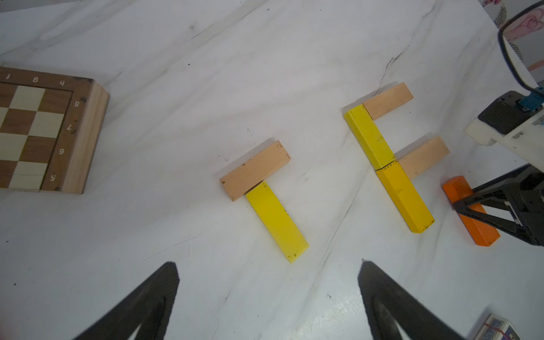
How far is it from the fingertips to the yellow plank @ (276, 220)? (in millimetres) About 128 mm.
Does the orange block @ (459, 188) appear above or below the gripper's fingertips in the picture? Above.
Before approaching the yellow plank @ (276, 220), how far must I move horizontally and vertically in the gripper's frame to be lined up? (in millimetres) Right by 8 mm / down by 66 mm.
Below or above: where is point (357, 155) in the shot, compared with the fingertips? Above.
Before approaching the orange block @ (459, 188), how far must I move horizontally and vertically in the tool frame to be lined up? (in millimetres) Right by 270 mm / down by 62 mm.
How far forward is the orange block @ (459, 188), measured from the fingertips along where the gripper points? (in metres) About 0.165 m.
